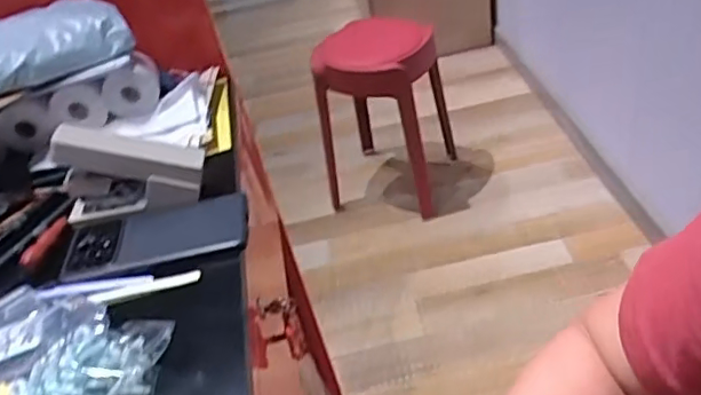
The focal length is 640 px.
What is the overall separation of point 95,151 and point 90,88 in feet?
0.456

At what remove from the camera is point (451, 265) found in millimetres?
1475

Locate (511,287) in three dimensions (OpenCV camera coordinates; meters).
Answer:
(0.354, 0.198, 1.397)

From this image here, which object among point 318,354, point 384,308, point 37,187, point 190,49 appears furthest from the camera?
point 384,308

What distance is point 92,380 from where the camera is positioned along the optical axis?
43.7 cm

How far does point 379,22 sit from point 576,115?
0.558 metres

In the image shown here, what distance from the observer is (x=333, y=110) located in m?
1.836

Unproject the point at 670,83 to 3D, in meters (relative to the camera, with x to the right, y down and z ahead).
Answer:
(0.594, -0.212, 1.166)

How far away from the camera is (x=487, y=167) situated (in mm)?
1681

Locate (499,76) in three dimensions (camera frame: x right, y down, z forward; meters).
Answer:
(0.461, -0.375, 1.970)

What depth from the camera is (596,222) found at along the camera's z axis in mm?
1461

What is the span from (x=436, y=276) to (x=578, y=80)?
0.604 m

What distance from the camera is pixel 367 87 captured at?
1.422m

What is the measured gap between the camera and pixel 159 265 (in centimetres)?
55.2

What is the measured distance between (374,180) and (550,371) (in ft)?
4.534

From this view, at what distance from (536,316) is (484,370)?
0.172 m

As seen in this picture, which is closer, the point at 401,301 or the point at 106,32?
the point at 106,32

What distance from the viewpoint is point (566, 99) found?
164.1 cm

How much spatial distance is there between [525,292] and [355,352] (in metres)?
0.391

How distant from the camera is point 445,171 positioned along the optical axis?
168.5cm

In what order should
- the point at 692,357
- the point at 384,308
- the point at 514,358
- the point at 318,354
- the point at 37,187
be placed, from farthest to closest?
the point at 384,308 → the point at 514,358 → the point at 318,354 → the point at 37,187 → the point at 692,357

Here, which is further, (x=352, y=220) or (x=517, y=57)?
(x=517, y=57)

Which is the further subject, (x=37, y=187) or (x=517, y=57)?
(x=517, y=57)
